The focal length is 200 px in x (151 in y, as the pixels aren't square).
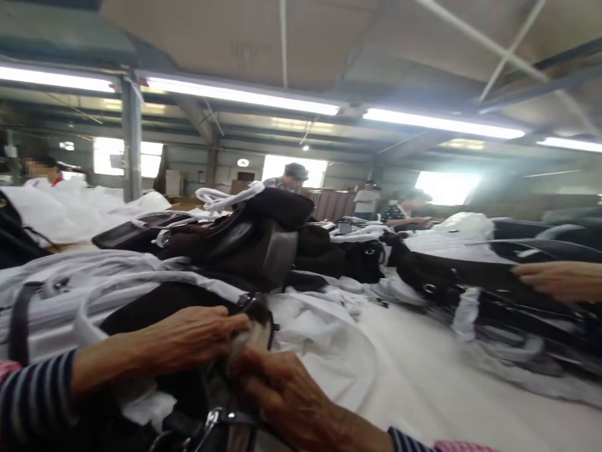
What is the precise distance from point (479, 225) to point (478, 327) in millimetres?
712

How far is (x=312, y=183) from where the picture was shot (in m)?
6.879

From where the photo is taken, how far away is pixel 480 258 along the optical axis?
32.19 inches

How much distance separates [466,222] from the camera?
1.087 meters

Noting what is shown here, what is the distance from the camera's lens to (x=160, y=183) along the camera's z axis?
5.691m

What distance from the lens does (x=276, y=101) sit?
1266 mm

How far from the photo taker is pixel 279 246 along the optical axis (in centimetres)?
47.6

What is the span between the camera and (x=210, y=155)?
5551 millimetres

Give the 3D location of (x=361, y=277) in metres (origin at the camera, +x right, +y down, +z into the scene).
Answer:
(0.201, 0.238, 0.736)

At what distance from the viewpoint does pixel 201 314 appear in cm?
22.8

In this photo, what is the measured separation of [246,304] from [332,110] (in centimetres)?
146.8

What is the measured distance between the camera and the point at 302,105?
1.238 metres

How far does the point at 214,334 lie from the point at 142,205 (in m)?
1.199

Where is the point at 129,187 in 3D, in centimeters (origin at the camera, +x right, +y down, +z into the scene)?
(-102.5, -30.7, 100.0)

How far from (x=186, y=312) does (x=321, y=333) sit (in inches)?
9.90

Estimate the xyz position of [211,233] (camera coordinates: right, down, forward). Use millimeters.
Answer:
(-195, 21, 395)

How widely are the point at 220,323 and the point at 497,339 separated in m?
0.586
